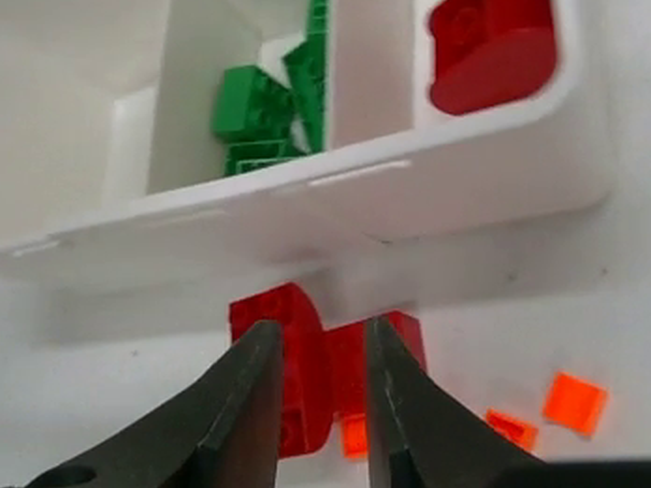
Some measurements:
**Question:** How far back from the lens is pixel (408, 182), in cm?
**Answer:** 22.2 centimeters

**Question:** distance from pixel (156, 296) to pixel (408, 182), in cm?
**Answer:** 19.2 centimeters

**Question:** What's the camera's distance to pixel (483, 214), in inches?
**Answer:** 10.2 inches

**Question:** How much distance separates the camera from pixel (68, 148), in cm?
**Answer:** 40.4 centimeters

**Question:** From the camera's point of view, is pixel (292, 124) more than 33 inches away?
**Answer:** no

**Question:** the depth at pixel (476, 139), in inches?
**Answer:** 7.4 inches

